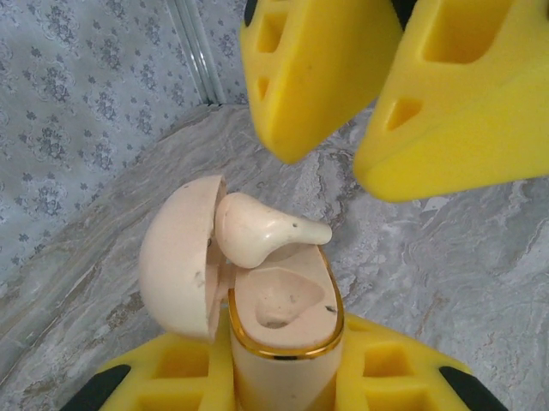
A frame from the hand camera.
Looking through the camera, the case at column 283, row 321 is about 6.5 centimetres away.
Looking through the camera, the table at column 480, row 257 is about 33.9 centimetres away.
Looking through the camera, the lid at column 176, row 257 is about 5.8 centimetres away.
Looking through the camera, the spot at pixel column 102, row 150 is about 56.4 centimetres away.
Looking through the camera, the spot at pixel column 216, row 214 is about 6.4 centimetres away.
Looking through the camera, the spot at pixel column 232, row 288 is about 6.7 centimetres away.
